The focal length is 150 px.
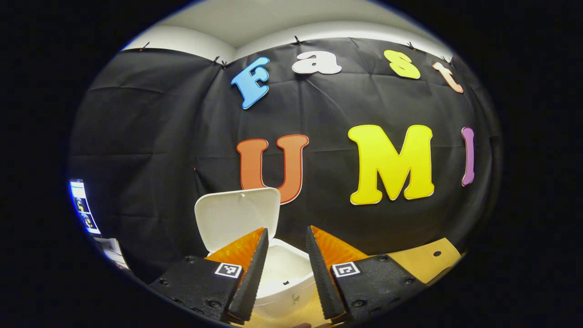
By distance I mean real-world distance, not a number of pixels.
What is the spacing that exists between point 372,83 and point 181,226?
114.1cm

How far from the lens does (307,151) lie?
492 mm

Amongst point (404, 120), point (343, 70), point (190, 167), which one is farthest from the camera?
point (190, 167)

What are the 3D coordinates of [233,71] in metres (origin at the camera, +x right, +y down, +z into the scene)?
(-0.359, -0.695, 0.676)

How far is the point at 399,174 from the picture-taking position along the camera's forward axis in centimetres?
37.3

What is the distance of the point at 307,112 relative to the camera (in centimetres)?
50.8

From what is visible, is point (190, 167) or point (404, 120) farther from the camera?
point (190, 167)

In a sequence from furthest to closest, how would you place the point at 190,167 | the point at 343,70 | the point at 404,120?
the point at 190,167 → the point at 343,70 → the point at 404,120

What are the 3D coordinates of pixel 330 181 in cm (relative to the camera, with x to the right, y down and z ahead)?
(13.1, 5.1, 45.8)

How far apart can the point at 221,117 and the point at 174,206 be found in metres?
0.558

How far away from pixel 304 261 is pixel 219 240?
18.2cm

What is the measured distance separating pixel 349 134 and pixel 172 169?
0.782m

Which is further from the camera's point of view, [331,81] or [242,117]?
[242,117]

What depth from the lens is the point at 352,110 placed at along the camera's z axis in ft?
1.460

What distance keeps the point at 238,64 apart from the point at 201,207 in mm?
973

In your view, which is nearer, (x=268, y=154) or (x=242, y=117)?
(x=268, y=154)

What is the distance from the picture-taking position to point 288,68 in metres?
0.554

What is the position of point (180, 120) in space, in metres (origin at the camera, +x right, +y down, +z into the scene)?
(-0.589, -0.290, 0.576)

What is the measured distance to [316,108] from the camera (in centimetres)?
49.7

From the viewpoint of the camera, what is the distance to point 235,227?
265mm

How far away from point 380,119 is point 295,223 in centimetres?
51.7

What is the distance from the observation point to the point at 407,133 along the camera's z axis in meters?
0.366

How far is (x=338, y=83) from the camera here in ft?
1.530
